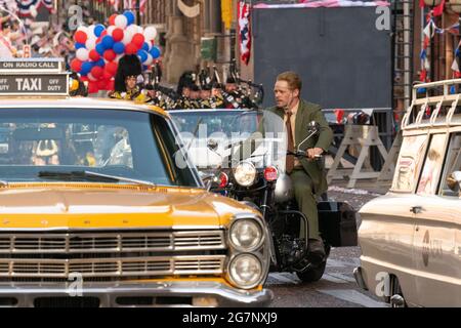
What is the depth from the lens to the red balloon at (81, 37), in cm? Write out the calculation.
Opposite edges: (73, 37), (87, 37)
Physical size across the view ≈ 28.8 cm
Size in the image = 87 - 73 = 14 px
Focal length ≈ 1730 px
Depth = focal length * physical size / size in the image = 1730 * 28.8 / 14 = 3558.9 cm
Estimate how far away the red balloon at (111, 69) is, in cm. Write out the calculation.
Opposite edges: (112, 61), (112, 76)
Physical size across the view ≈ 30.6 cm
Size in the image = 76 - 61 = 15 px
Depth = focal length * physical size / size in the image = 1730 * 30.6 / 15 = 3529.2 cm
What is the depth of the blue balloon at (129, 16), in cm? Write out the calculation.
Opposite edges: (126, 10), (132, 23)
Physical size across the view ≈ 31.2 cm
Size in the image = sqrt((132 - 126)^2 + (23 - 10)^2) = 14 px
Depth = focal length * physical size / size in the image = 1730 * 31.2 / 14 = 3855.4 cm
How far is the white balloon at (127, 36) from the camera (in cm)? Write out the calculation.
Opposite edges: (128, 30), (125, 45)
Physical size across the view ≈ 31.7 cm
Size in the image = sqrt((128 - 125)^2 + (45 - 30)^2) = 15 px
Depth = focal length * physical size / size in the image = 1730 * 31.7 / 15 = 3656.1 cm
